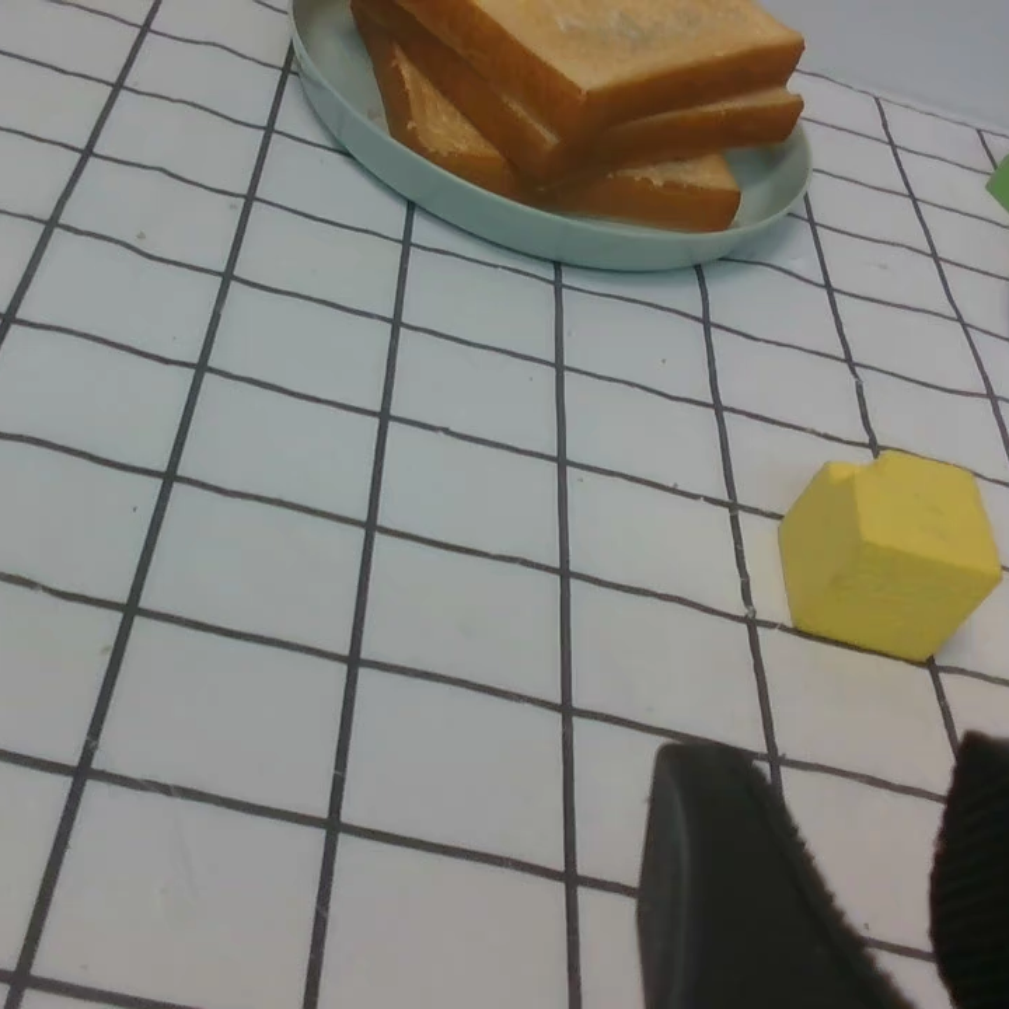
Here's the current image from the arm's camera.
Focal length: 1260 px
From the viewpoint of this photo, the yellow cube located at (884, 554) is 28.4 centimetres away.
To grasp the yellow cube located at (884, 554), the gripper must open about 5.2 centimetres.
